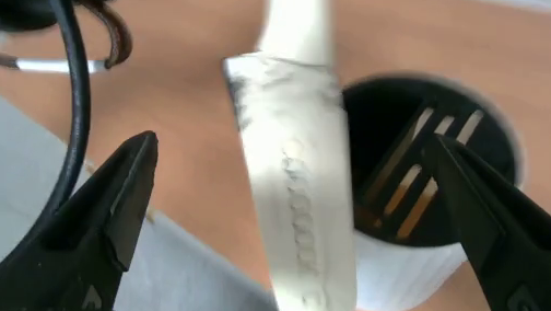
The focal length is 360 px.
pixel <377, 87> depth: 294 millimeters
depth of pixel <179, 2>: 829 millimeters
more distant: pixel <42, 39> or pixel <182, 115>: Pixel <42, 39>
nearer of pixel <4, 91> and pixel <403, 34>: Pixel <403, 34>
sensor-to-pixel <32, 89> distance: 736 millimeters
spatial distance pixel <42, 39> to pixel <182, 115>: 489 millimeters
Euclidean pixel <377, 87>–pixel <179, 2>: 686 millimeters
